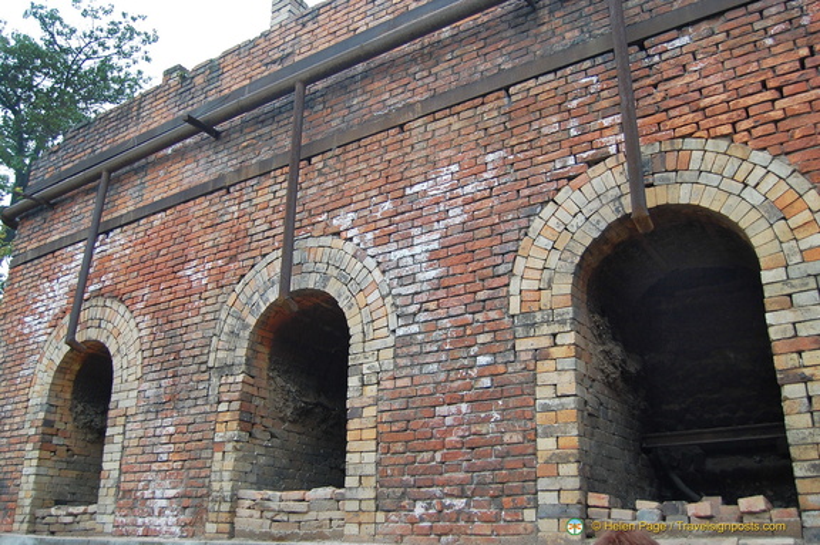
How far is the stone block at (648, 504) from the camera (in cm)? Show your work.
Edges: (635, 504), (660, 503)
Real size: about 15.7 cm
Size in pixels = sqrt((660 - 635)^2 + (504 - 503)^2) = 25 px
Focal length: about 740 px
Depth = focal length * real size / size in pixels = 740 * 15.7 / 25 = 464.7 cm
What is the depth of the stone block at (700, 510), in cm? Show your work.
Edges: (686, 509), (713, 509)
Real size: about 15.6 cm
Size in pixels = 713 - 686 = 27 px
Depth = focal length * real size / size in pixels = 740 * 15.6 / 27 = 427.6 cm
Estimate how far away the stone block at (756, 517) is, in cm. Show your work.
Edges: (742, 519), (770, 516)
Real size: about 15.9 cm
Size in pixels = sqrt((770 - 742)^2 + (519 - 516)^2) = 28 px
Depth = focal length * real size / size in pixels = 740 * 15.9 / 28 = 420.2 cm
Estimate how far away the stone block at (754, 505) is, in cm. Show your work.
Edges: (738, 507), (770, 502)
Real size: about 18.3 cm
Size in pixels = sqrt((770 - 738)^2 + (507 - 502)^2) = 32 px
Depth = focal length * real size / size in pixels = 740 * 18.3 / 32 = 423.2 cm
